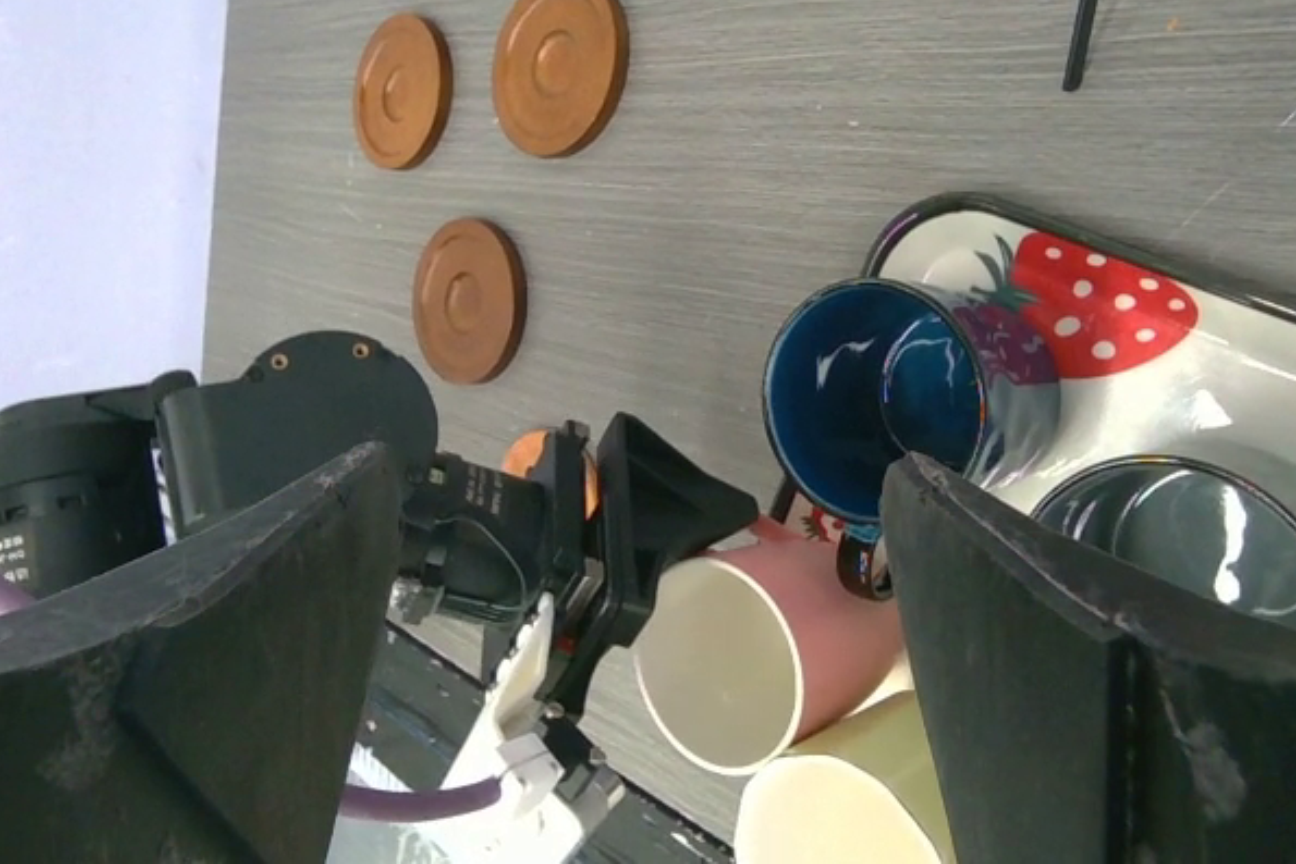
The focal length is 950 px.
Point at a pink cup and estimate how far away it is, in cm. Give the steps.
Location: (763, 651)
Edge pixels: (648, 705), (850, 594)
Span in the image = sqrt((850 - 648)^2 + (705 - 594)^2) = 230 px
Real span: about 9.2 cm
Depth = focal length * real span / span in the image = 950 * 9.2 / 230 = 38.0 cm
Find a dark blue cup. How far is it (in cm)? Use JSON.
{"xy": [911, 368], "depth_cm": 40.4}
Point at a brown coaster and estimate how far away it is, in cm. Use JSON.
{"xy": [558, 64], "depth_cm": 55.8}
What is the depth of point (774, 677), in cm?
36.1
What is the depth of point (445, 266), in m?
0.631
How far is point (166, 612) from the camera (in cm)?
8.2
